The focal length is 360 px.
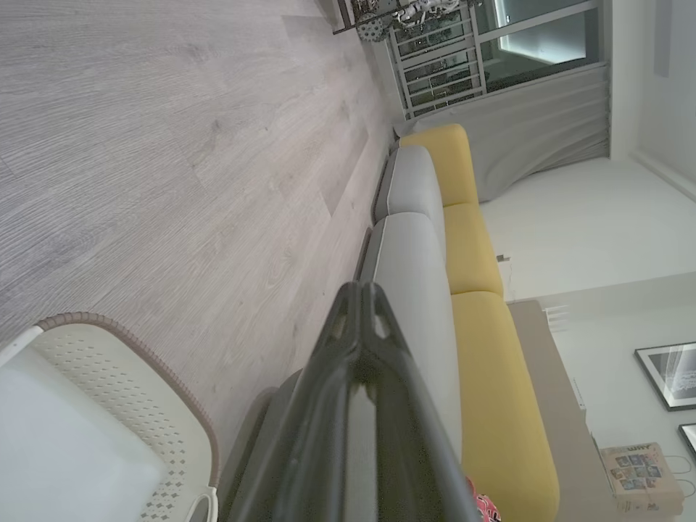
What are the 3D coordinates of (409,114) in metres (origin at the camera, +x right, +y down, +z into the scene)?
(0.634, -1.529, 3.603)

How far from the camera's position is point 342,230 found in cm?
151.5

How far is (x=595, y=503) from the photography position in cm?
127.6

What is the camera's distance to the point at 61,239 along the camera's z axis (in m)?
0.48

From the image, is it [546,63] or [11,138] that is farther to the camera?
[546,63]

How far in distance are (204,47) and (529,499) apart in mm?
1669

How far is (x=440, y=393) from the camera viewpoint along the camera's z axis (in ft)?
3.42

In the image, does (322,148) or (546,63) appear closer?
(322,148)

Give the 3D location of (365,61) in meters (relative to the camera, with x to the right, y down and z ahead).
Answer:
(0.135, -1.544, 2.672)

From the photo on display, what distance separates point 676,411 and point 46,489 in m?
2.49

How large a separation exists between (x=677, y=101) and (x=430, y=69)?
86.69 inches

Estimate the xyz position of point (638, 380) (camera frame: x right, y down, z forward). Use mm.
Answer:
(1651, 688, 1893)

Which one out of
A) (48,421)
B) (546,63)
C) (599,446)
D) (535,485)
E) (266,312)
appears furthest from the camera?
(546,63)

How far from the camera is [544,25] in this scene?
314.8 centimetres

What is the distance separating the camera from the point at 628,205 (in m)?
2.76

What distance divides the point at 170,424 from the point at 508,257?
265.5cm

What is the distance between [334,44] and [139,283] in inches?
73.74

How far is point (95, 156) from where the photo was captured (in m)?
0.55

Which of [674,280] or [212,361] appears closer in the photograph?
[212,361]

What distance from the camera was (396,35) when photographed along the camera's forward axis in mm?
3251

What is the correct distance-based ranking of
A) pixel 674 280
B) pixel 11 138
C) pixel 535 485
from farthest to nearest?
pixel 674 280 → pixel 535 485 → pixel 11 138

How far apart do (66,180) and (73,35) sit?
241 millimetres

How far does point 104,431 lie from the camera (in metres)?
0.43
